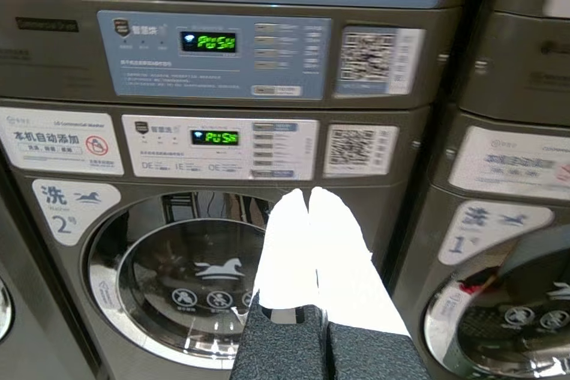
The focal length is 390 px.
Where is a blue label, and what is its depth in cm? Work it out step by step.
Position in the image: (181, 54)
Endpoints: (106, 52), (325, 60)
Apparent span = √((325 − 106)² + (60 − 52)²) = 219 px
Actual span ≈ 27.8 cm
Depth = focal length × actual span / apparent span = 390 × 27.8 / 219 = 49.5 cm
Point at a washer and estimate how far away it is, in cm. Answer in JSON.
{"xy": [525, 286], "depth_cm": 75.5}
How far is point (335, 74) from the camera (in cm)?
51.9
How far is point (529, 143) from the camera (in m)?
0.56
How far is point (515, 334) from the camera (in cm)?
85.5
